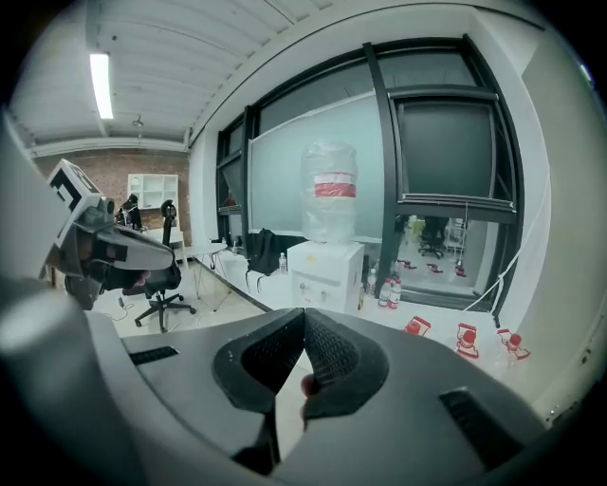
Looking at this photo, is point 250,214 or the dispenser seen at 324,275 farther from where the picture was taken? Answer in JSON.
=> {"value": "point 250,214"}
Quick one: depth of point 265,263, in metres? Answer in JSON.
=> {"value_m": 1.445}
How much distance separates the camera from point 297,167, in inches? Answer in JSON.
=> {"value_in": 52.4}
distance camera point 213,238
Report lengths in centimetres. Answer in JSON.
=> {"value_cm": 233.2}
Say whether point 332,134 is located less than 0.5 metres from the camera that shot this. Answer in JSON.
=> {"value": false}
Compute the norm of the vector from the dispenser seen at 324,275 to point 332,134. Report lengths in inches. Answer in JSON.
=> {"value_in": 45.7}
